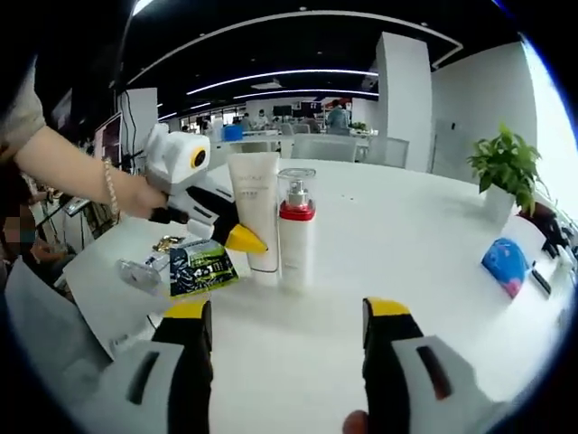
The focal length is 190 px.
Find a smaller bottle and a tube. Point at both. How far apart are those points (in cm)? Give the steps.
Smaller bottle: pixel (298, 210), depth ≈ 20.1 cm
Tube: pixel (254, 171), depth ≈ 19.8 cm
Offset in the image plane ≈ 6.3 cm
Depth offset = 20.1 - 19.8 = 0.3 cm
Total distance = √(offset in the image plane² + depth offset²) = √(6.3² + 0.3²) = 6.3 cm
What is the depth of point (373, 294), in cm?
23.9
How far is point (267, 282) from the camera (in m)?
0.27
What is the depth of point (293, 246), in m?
0.22
